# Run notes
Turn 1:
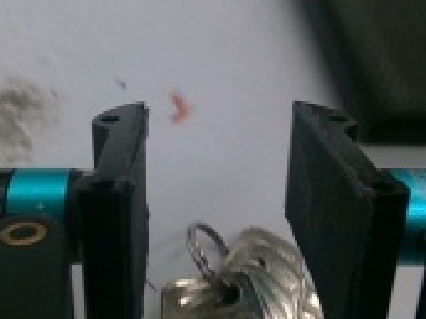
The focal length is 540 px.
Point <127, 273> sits 78mm from the camera.
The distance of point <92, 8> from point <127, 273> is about 126mm.
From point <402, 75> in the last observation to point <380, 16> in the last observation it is 29mm.
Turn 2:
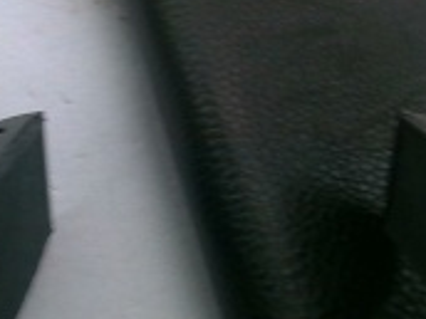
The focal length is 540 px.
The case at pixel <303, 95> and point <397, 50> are 36mm apart.
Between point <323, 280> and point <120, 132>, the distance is 55mm.
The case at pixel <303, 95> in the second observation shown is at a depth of 107mm.
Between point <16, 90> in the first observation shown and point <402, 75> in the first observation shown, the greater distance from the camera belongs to point <402, 75> in the first observation shown.
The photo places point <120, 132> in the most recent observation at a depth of 119mm.
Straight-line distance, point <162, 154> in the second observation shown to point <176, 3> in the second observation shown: 36mm.
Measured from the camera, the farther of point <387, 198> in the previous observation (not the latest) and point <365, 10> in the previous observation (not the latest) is point <365, 10> in the previous observation (not the latest).
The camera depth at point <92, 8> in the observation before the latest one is 180mm.
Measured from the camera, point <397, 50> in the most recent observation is 129mm away.
